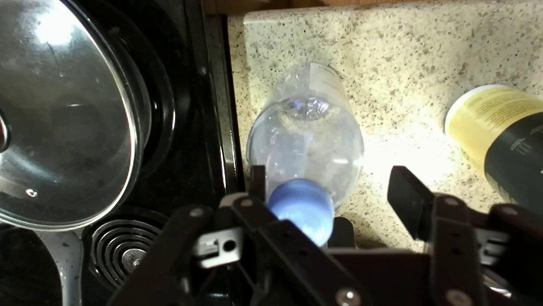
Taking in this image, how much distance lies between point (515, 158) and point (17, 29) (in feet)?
1.299

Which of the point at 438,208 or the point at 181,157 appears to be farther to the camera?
the point at 181,157

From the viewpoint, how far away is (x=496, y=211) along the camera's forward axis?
115 mm

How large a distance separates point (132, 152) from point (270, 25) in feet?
0.651

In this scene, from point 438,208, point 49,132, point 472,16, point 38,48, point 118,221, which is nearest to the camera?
point 438,208

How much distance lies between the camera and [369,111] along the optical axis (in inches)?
14.49

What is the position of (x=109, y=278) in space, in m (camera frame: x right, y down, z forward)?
(-0.236, 0.180, 0.449)

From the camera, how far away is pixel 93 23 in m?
0.244

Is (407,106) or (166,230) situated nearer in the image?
(166,230)

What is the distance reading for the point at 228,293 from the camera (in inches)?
17.48

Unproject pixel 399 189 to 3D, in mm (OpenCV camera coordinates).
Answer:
(62, 18, 153)

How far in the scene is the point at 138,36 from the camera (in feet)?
1.031

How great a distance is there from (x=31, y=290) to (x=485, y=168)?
0.651m

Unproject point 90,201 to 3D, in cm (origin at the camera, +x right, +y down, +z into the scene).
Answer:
(-19.8, 5.2, 33.7)

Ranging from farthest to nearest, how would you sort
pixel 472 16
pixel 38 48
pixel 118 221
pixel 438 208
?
pixel 118 221 > pixel 472 16 > pixel 38 48 > pixel 438 208

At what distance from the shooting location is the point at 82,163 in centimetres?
35.9

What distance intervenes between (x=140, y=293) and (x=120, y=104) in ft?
0.723

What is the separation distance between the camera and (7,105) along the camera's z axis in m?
0.261

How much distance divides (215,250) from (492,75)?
0.359 m

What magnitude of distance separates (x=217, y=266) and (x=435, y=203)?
0.288ft

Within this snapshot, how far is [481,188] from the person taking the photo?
0.390 metres

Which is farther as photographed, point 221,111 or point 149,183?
point 149,183

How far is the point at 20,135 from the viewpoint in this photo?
1.131 ft
